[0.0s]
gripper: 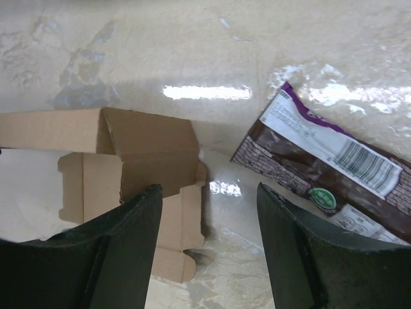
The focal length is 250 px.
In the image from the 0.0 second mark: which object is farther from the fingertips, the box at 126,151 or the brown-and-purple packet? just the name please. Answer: brown-and-purple packet
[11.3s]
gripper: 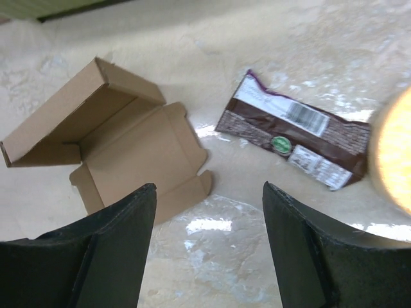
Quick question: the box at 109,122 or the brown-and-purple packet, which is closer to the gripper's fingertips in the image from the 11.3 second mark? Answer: brown-and-purple packet
